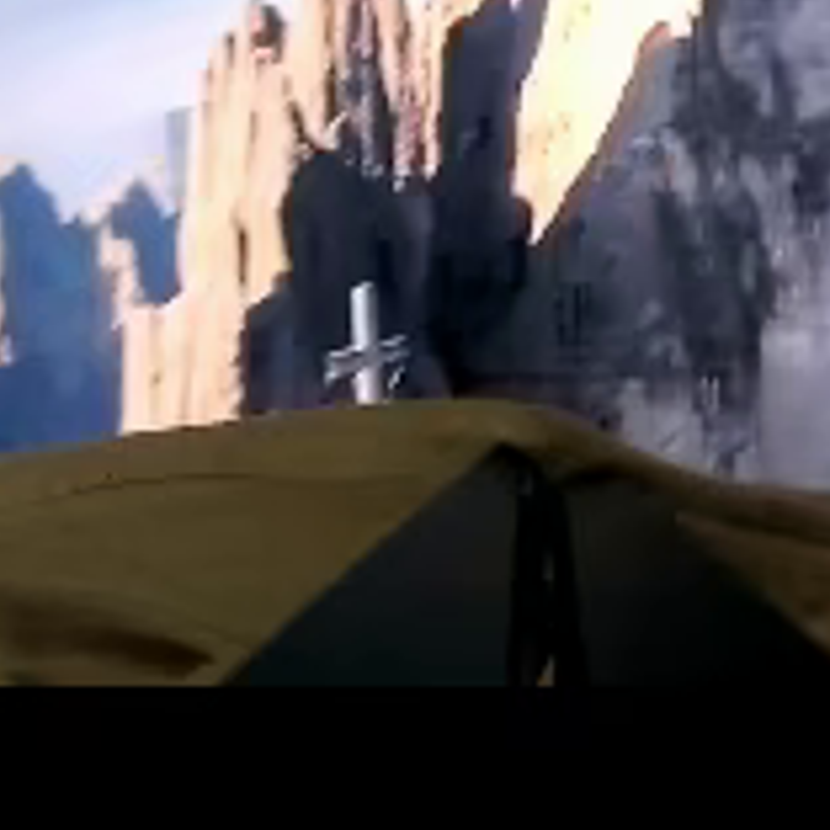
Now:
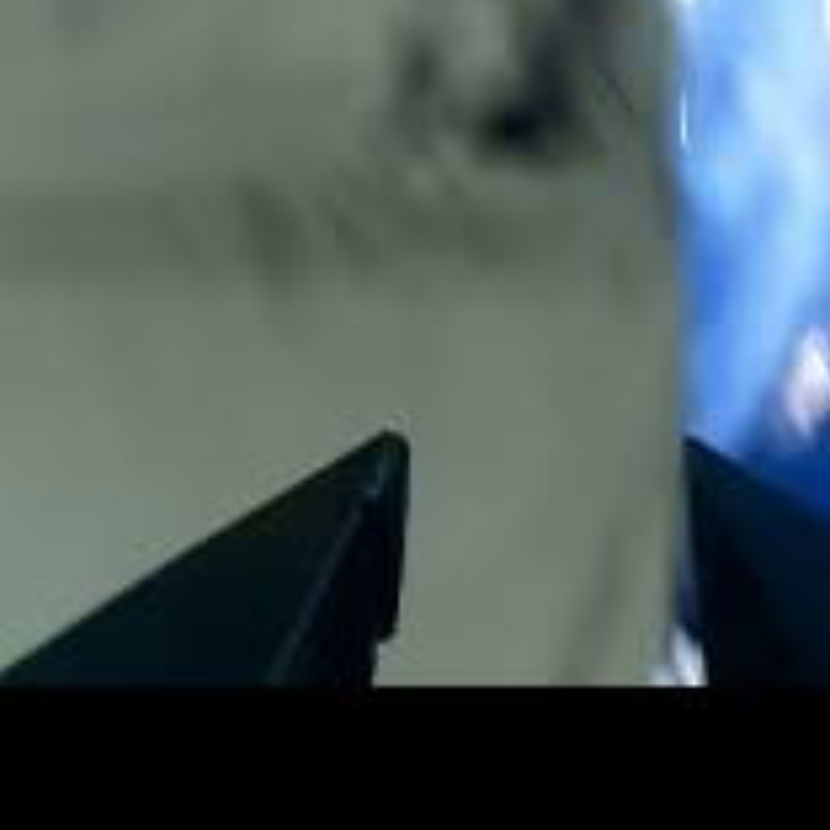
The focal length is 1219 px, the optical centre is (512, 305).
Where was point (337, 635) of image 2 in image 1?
on the gripper
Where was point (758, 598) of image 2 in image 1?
on the gripper
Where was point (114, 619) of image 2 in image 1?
on the gripper
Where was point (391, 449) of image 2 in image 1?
on the gripper
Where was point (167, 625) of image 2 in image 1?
on the gripper
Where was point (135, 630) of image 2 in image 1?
on the gripper
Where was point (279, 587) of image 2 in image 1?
on the gripper
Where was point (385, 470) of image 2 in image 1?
on the gripper
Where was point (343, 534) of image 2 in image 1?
on the gripper
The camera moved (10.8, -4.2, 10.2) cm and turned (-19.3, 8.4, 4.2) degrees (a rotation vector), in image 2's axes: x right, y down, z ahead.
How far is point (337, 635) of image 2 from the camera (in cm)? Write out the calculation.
Same point in image 1: it moves with the camera, so can't triangulate
Depth: about 13.5 cm
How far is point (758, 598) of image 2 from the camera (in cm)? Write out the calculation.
Same point in image 1: it moves with the camera, so can't triangulate
Depth: about 12.2 cm
